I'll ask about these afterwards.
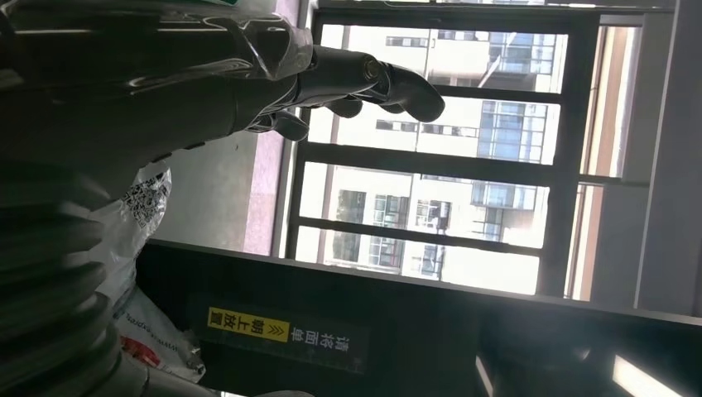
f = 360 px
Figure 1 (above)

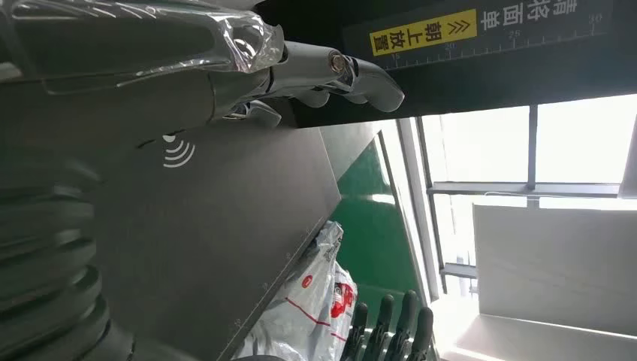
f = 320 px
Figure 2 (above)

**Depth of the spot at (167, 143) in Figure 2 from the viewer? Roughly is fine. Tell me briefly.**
Measured from the camera, the spot at (167, 143) in Figure 2 is 257mm away.

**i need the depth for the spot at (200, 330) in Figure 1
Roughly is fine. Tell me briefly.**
The depth of the spot at (200, 330) in Figure 1 is 380mm.

